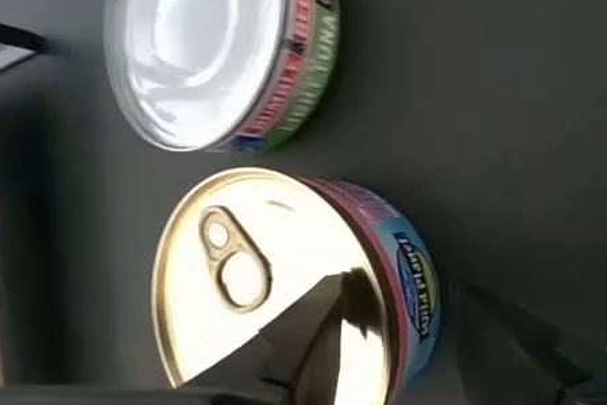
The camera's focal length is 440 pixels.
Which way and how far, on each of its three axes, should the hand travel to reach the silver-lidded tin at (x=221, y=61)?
left: 5.1 cm / up: 5.8 cm / forward: 4.9 cm
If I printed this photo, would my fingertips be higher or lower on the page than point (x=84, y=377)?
higher
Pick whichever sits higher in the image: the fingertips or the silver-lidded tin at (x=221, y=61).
the silver-lidded tin at (x=221, y=61)
